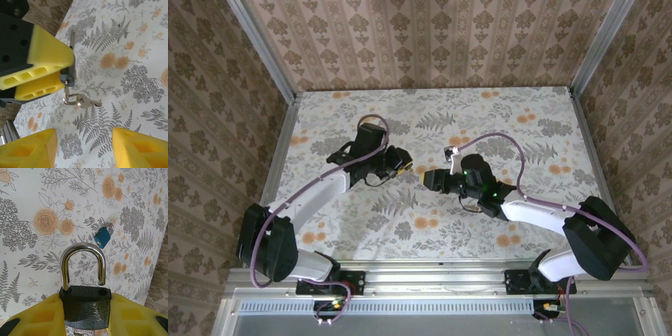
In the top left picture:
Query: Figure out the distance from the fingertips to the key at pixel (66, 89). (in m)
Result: 0.064m.
